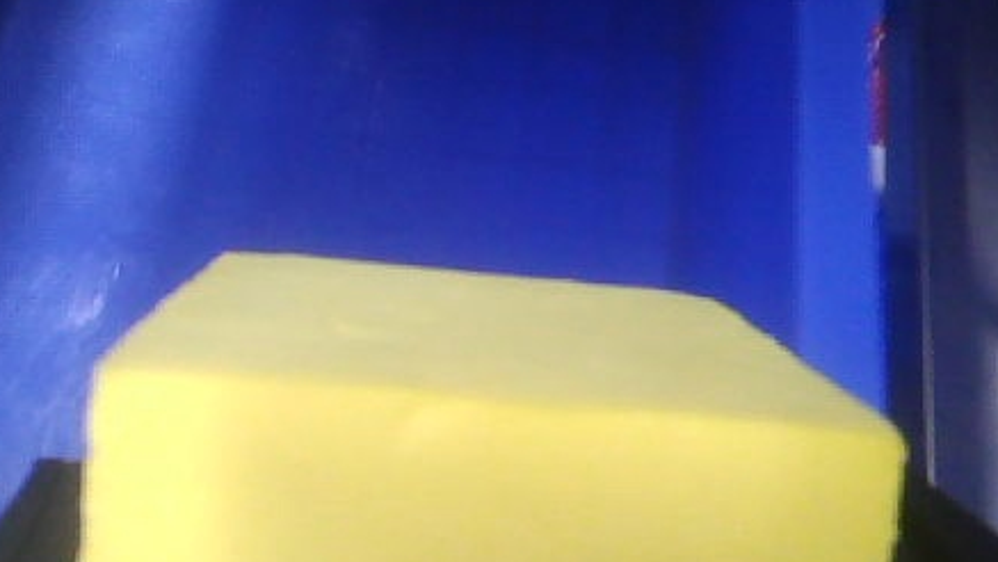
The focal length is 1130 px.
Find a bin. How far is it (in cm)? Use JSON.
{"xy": [414, 12], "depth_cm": 47.0}
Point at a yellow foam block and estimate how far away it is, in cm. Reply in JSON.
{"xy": [483, 560], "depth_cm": 7.4}
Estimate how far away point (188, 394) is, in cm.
7.1
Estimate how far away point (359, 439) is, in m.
0.072
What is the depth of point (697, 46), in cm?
44.4
